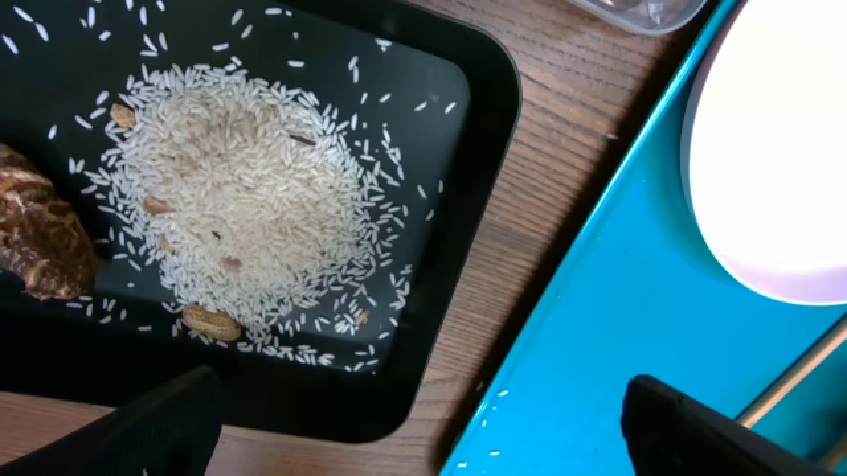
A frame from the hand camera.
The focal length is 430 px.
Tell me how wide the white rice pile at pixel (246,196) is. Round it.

I'd put it at 0.10 m.

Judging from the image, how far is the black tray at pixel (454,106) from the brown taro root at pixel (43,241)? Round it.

About 0.17 m apart.

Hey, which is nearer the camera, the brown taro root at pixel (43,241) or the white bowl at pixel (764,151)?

The brown taro root.

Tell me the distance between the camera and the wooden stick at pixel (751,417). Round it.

0.27 m from the camera.

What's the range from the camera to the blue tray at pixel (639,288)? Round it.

Depth: 0.23 m.

